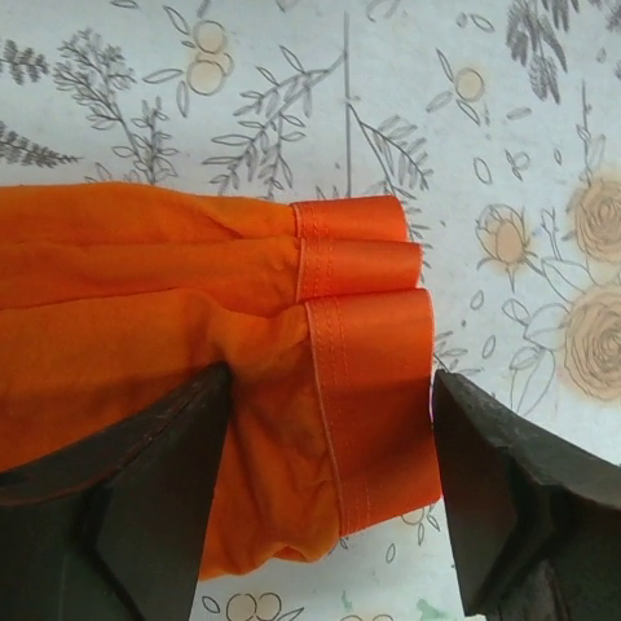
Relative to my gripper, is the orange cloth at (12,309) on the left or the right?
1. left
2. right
1.
